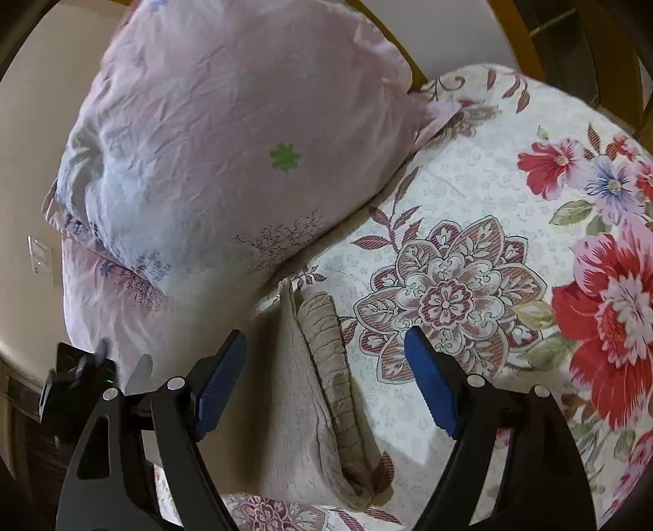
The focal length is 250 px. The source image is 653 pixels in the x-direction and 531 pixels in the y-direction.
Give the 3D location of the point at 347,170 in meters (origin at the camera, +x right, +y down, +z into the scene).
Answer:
(0.019, -0.083, 0.206)

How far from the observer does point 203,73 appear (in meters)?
0.126

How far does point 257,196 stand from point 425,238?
0.460ft

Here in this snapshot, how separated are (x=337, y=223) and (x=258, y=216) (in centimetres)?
7.8

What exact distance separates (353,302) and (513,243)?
133 mm

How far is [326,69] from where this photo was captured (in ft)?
0.505

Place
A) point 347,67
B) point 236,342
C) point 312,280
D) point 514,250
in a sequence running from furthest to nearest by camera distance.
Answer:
point 312,280, point 347,67, point 514,250, point 236,342

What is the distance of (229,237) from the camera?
226mm

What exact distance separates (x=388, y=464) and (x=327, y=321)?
0.421 feet

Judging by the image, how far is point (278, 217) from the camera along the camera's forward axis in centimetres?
22.2

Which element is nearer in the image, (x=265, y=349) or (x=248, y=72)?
(x=248, y=72)

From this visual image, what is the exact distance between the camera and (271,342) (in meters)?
0.255

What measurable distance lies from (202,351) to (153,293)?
12.6 cm

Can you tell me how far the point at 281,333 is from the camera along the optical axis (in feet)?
0.815

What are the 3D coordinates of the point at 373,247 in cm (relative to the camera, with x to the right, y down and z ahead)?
(4.1, -1.7, 21.4)

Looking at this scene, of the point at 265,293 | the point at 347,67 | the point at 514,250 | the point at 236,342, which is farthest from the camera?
the point at 265,293

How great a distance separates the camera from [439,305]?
0.502 feet

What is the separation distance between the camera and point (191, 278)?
264 mm

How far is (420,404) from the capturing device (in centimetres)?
13.2

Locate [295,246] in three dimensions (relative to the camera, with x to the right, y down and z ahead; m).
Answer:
(-0.032, -0.021, 0.261)

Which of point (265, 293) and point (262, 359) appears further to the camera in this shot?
point (265, 293)

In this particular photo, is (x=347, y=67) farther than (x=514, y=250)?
Yes

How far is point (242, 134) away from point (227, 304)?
21.6 cm
